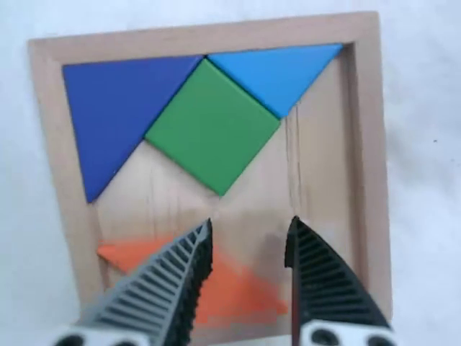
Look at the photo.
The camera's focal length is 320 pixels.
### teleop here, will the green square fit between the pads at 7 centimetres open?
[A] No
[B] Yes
B

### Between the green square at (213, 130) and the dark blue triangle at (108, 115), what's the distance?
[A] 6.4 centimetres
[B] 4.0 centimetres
B

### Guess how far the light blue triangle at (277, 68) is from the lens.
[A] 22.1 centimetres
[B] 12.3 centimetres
B

